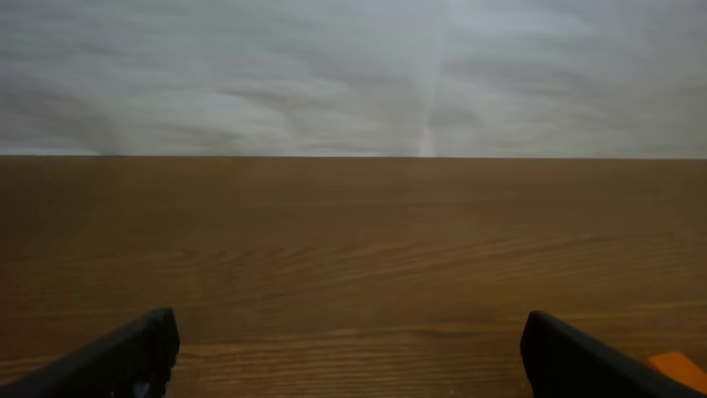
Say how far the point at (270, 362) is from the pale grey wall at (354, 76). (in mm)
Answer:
Roughly 456 mm in a straight line.
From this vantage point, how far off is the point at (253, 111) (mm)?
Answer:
589 mm, roughly.
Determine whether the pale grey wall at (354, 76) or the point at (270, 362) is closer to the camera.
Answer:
The point at (270, 362) is nearer.
